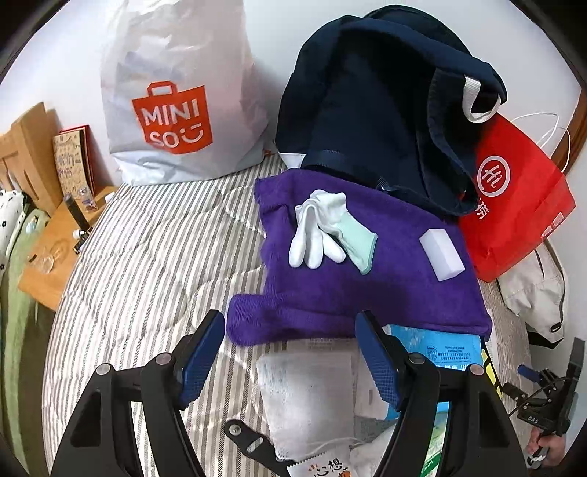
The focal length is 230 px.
the mint cuff at <357, 241> distance from viewpoint: 0.27 m
deeper of the folded white cloth at <305, 396> and the white sponge block at <442, 251>: the white sponge block
spatial distance the folded white cloth at <305, 396> to the purple towel at <367, 294>: 0.14 m
viewer distance to the white MINISO bag at <176, 95>: 0.16 m
camera-to-surface at <371, 424> distance: 0.17 m
the navy bag at <385, 110> camera depth: 0.28 m
depth to the purple towel at <367, 294>: 0.25 m
